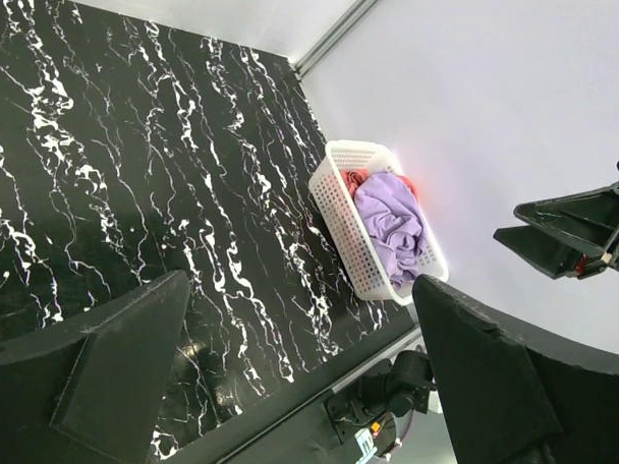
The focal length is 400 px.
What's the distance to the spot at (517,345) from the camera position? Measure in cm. 8.4 cm.
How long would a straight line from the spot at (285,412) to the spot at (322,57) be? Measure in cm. 85.0 cm.
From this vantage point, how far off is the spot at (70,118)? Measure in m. 0.553 m.
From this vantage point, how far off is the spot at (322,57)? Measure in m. 1.030 m.
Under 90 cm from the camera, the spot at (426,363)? Yes.
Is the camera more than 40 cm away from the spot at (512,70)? Yes.
